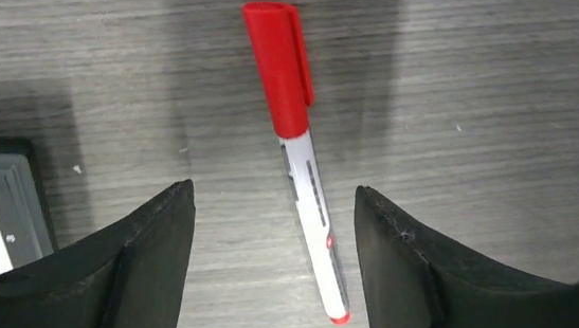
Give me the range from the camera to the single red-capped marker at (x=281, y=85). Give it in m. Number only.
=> 0.128
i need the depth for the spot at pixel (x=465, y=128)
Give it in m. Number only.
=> 0.155
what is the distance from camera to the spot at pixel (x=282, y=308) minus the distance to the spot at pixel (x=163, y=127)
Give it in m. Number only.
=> 0.059
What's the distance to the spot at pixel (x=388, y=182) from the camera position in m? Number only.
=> 0.167
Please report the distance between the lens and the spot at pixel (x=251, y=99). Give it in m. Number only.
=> 0.142
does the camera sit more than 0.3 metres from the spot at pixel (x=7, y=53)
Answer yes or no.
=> no
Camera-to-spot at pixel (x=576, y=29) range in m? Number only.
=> 0.137
